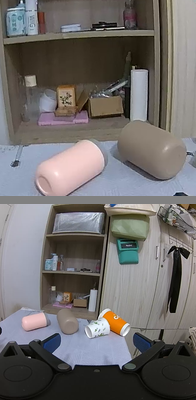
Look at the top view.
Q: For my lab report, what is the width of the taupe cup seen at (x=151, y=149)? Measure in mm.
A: 77 millimetres
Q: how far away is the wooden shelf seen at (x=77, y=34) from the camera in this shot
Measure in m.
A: 0.778 metres
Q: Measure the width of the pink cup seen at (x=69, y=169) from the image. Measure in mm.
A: 62 millimetres
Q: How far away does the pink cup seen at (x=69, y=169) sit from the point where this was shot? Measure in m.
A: 0.391 metres
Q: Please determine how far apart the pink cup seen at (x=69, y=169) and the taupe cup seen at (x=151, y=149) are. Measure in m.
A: 0.132 metres
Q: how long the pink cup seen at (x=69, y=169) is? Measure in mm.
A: 122 millimetres
